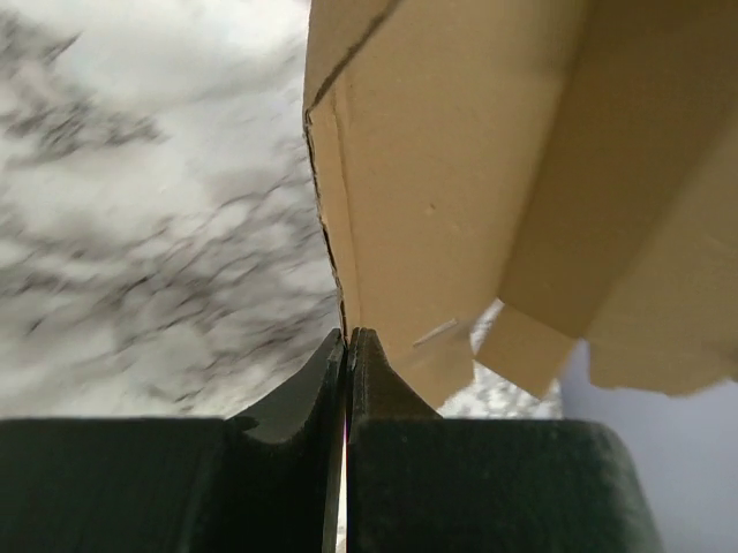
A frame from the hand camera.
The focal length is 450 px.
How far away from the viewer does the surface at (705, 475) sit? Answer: 62.0 centimetres
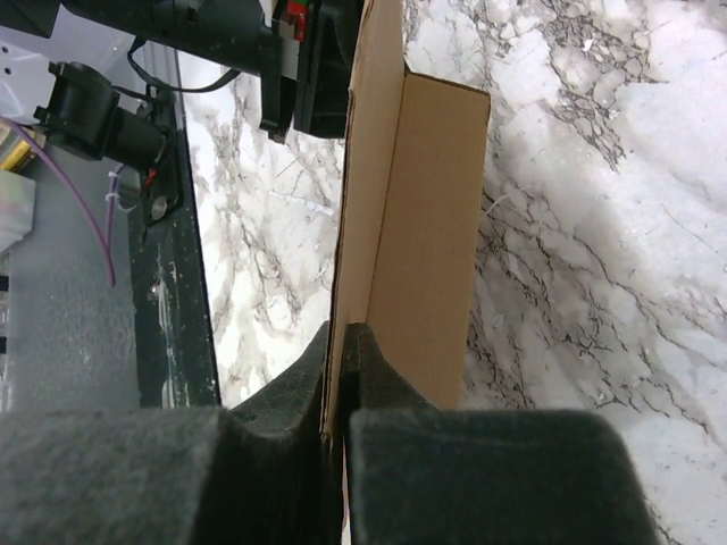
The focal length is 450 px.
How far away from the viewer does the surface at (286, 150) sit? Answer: 44.1 centimetres
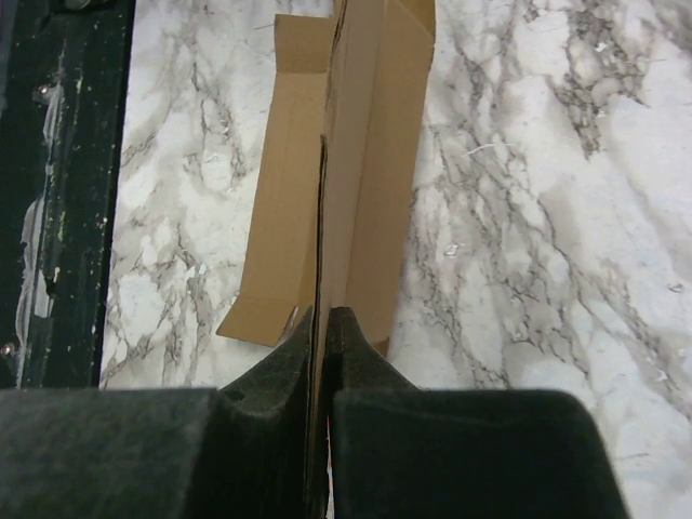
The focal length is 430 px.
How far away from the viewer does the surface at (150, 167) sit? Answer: 36.4 centimetres
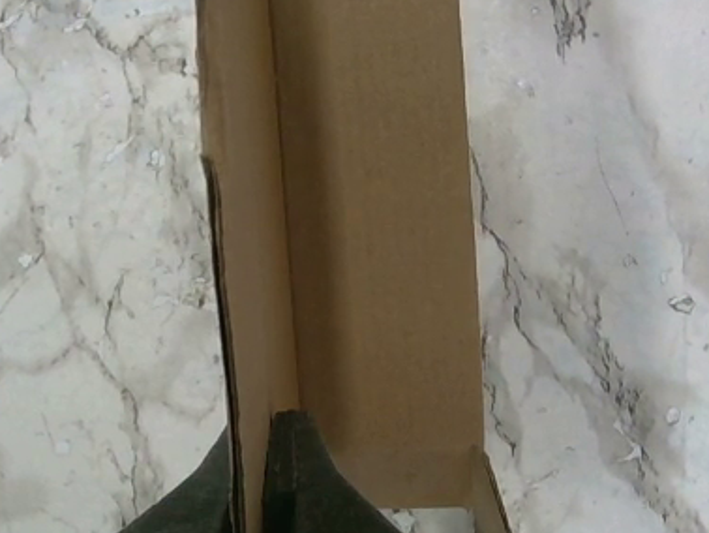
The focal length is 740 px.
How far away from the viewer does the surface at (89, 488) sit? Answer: 30.5 centimetres
